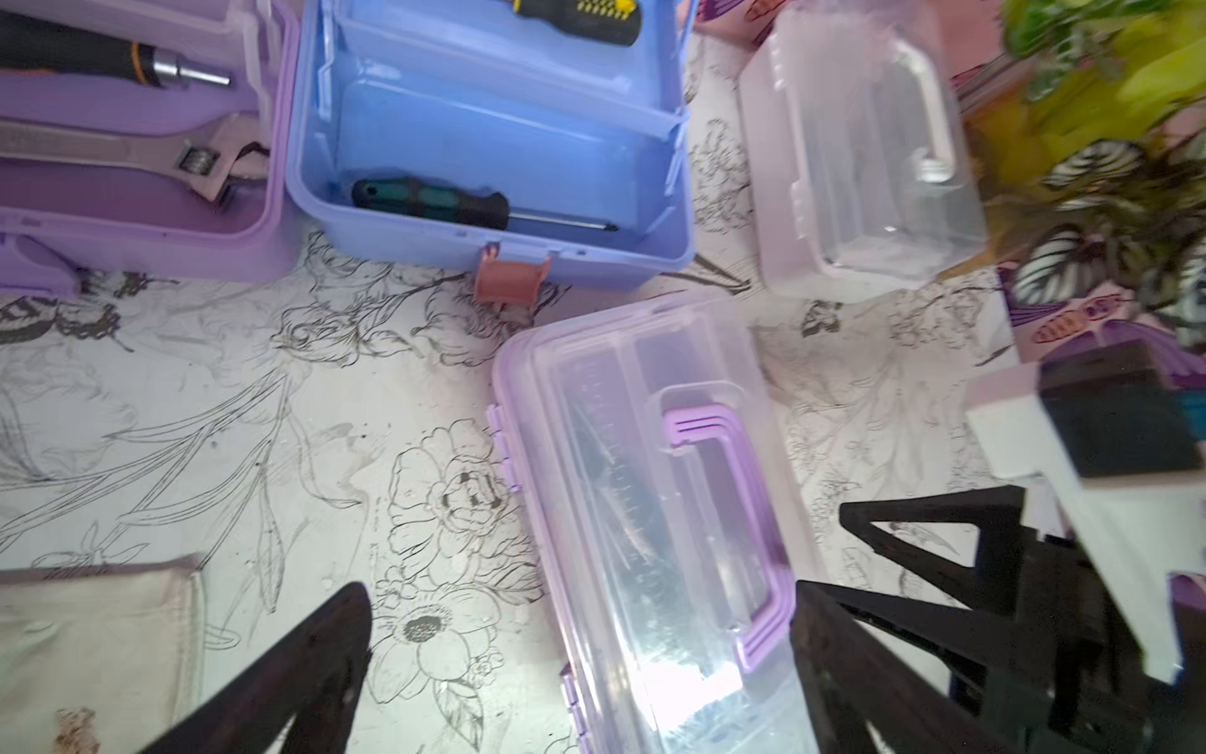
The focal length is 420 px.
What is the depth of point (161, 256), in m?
0.23
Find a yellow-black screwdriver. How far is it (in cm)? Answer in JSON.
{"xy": [588, 27], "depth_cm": 30.5}
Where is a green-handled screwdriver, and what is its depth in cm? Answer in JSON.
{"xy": [412, 197], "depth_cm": 29.4}
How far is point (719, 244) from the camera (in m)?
0.43
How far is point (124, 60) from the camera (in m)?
0.25
